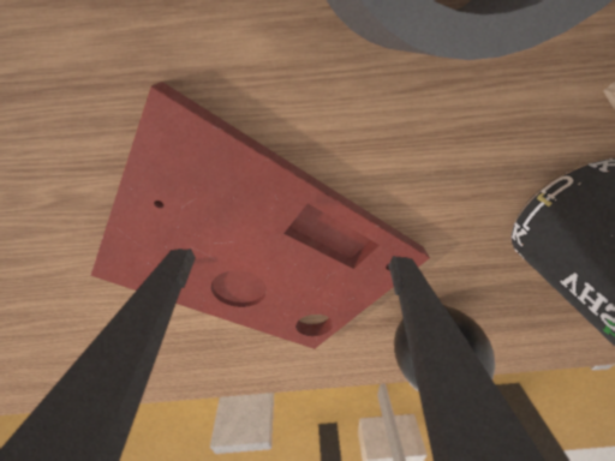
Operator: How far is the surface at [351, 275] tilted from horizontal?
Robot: 0 deg.
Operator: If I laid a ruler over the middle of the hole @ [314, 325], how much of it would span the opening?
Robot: 0.030 metres.
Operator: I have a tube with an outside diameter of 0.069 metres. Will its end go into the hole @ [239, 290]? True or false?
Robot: False.
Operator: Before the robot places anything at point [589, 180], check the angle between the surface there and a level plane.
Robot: 90 deg.
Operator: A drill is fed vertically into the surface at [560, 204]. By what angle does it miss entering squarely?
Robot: 90 deg.
